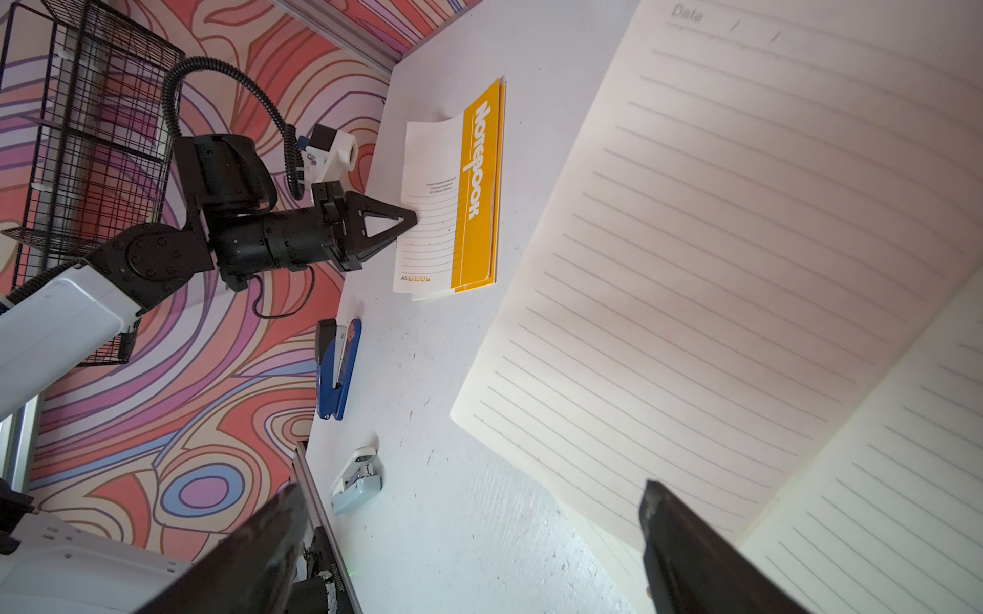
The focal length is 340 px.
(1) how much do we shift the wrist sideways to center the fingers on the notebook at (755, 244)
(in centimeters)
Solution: Measured left/right from the fingertips, the notebook at (755, 244) sits 10.5 centimetres to the right.
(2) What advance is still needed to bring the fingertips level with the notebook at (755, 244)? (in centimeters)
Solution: In the gripper's forward direction, the gap from the tips to the notebook at (755, 244) measures 6.5 centimetres.
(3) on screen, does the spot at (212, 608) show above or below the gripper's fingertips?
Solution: In the photo, the spot at (212, 608) is below the gripper's fingertips.
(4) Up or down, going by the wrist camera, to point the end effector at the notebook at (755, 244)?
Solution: In the camera picture, the jaws need to travel toward the notebook at (755, 244) by going up.
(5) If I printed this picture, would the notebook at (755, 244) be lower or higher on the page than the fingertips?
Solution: In the picture, the notebook at (755, 244) appears higher than the fingertips.
